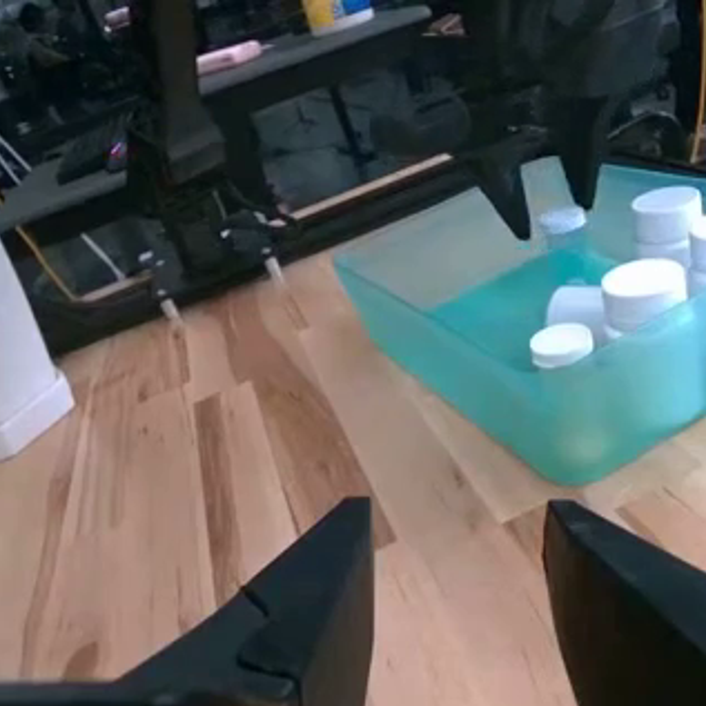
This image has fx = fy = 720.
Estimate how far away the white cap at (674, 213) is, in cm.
36.0
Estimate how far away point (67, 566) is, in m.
0.40
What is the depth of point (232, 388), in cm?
52.8
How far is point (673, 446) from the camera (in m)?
0.33
